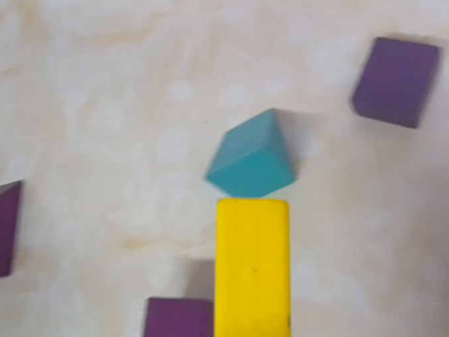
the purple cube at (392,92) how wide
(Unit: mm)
Approximately 29 millimetres.

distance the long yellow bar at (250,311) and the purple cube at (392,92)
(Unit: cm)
Approximately 13.5 centimetres.

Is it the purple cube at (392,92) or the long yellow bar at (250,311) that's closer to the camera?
The long yellow bar.

